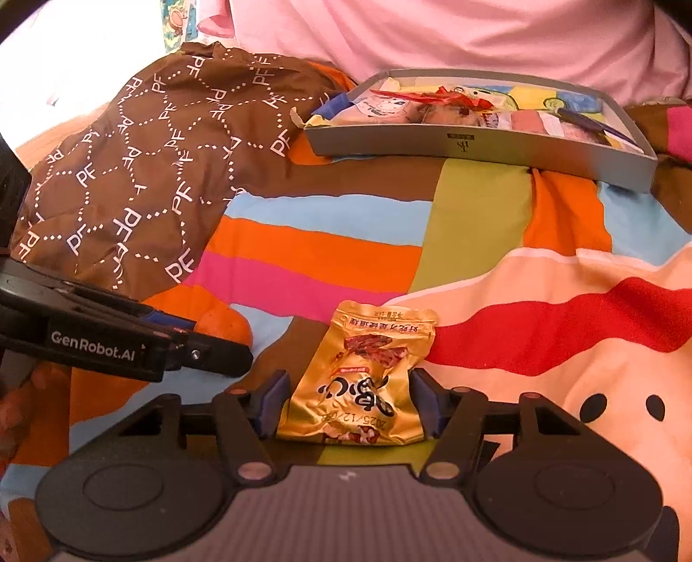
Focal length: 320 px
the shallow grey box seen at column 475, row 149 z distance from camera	24.1 centimetres
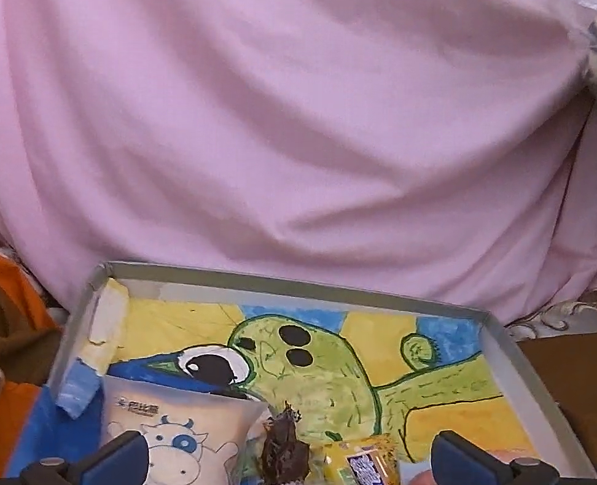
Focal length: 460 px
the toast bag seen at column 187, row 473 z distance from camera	20.5 centimetres
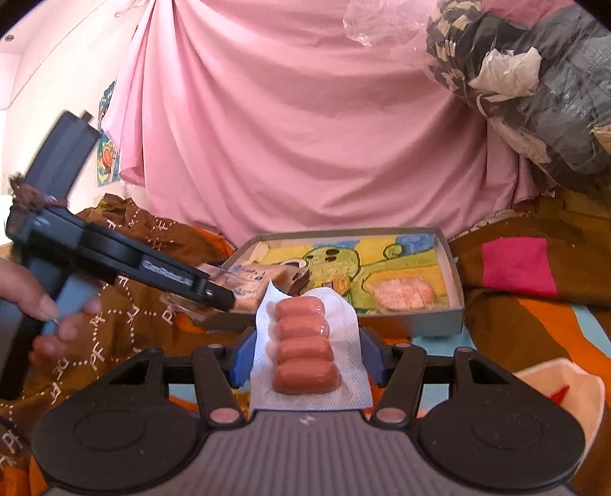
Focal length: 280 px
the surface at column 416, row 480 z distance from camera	3.6 centimetres
